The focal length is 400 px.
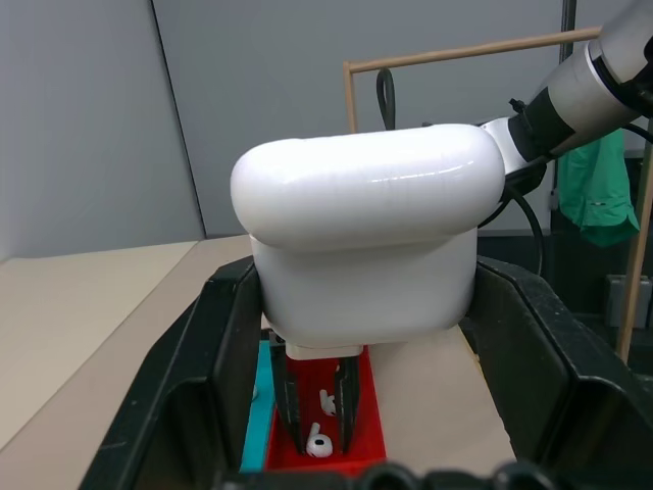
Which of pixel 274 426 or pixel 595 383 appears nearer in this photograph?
pixel 595 383

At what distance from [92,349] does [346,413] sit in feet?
1.049

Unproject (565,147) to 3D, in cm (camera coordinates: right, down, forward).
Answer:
(18.9, -7.9, 31.5)

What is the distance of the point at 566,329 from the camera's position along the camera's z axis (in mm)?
64

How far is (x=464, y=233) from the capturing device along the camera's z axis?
0.270ft

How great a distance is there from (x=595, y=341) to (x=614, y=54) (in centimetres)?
28.3

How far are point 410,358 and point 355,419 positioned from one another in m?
0.101

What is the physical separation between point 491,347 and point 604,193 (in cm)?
99.3

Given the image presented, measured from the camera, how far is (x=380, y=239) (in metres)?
0.077

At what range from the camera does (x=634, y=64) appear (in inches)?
9.93

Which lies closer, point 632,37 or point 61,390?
point 632,37

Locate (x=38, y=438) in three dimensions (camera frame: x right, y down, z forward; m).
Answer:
(-0.226, 0.150, 0.313)

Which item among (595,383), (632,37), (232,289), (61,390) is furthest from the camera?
(61,390)

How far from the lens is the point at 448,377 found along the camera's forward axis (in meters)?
0.319

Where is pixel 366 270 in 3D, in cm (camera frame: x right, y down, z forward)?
(0.9, 0.5, 8.6)

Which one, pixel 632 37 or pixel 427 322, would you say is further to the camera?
pixel 632 37

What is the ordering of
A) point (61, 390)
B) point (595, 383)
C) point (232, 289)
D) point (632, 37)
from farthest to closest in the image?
point (61, 390)
point (632, 37)
point (232, 289)
point (595, 383)

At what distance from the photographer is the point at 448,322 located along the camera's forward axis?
91 millimetres

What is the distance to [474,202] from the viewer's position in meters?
0.073

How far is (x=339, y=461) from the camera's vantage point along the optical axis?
253 millimetres

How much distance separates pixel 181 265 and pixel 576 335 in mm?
654

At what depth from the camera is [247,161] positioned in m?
0.076
